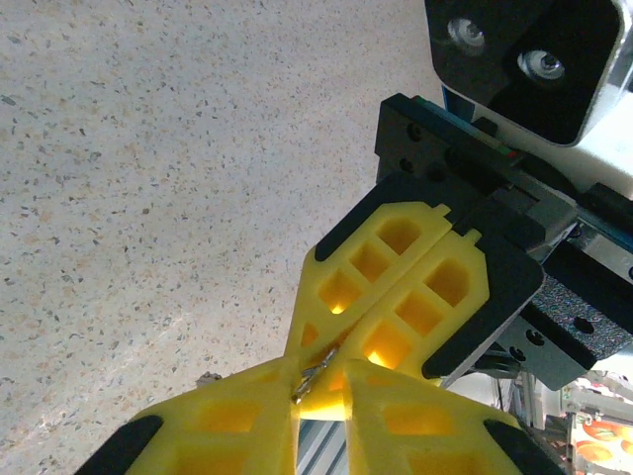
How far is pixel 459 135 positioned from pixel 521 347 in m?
0.080

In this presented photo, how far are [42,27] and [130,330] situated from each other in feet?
0.482

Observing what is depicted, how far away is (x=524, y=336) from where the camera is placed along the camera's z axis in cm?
13.7

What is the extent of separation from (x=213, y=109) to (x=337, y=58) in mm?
171

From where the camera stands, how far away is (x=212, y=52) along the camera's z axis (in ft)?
0.804

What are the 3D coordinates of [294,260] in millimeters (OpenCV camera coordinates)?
(-18, 19, 308)

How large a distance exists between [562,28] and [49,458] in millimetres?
236

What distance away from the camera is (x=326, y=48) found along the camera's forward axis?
13.79 inches

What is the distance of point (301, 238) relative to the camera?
0.315 meters

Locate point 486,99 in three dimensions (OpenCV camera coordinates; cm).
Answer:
(4.5, -3.6, 10.1)

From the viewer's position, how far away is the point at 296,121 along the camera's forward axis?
313mm

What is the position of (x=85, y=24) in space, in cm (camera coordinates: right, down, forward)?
(-11.1, -10.3, 18.4)

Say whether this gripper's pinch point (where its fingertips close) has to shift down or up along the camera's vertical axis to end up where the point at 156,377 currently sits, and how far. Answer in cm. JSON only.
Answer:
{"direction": "down", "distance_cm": 4.3}

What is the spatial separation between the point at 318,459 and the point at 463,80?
329mm

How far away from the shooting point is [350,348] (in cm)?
9.9

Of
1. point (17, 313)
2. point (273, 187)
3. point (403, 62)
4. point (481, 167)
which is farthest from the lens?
point (403, 62)

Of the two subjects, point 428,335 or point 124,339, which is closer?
point 428,335

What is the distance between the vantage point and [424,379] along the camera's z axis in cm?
9.4

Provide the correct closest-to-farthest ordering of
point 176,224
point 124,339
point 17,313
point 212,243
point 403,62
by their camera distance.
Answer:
point 17,313, point 124,339, point 176,224, point 212,243, point 403,62

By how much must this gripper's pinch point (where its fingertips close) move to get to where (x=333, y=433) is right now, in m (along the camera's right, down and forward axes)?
(0.015, 0.146, 0.257)

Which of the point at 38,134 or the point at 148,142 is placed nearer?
the point at 38,134

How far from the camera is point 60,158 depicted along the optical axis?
0.174 metres

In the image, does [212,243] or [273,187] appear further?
[273,187]

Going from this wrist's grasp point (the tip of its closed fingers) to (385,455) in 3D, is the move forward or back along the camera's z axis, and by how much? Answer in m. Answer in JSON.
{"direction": "back", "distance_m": 0.039}

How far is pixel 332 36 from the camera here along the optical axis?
358 mm

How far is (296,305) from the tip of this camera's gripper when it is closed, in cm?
2.4
